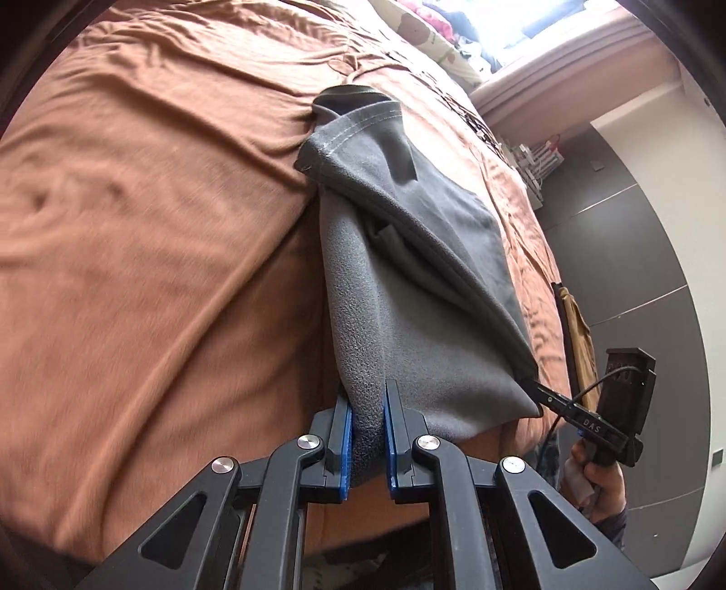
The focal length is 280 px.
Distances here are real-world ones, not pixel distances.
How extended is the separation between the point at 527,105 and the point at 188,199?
6.342ft

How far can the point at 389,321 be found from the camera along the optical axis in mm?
128

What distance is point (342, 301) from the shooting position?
113mm

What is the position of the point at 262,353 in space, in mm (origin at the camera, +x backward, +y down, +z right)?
(-134, 20, -51)

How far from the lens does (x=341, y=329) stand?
0.11 meters

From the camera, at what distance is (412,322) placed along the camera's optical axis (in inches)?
5.46

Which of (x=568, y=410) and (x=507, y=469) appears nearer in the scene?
(x=507, y=469)

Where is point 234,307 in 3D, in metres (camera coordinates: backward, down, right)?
(-0.132, -0.003, -0.066)

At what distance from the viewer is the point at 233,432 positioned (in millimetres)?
113

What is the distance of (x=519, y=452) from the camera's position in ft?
0.84

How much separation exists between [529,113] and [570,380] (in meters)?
1.67

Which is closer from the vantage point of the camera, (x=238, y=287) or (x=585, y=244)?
(x=238, y=287)

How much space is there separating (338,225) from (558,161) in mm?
2101

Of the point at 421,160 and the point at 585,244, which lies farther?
the point at 585,244

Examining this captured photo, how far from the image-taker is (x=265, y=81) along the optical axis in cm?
20.4

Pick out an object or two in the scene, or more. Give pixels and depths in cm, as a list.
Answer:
- blanket (159, 228): 11.4 cm
- grey garment (409, 280): 14.8 cm

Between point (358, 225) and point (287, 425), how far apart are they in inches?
4.12

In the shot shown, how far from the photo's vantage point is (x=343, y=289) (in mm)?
115
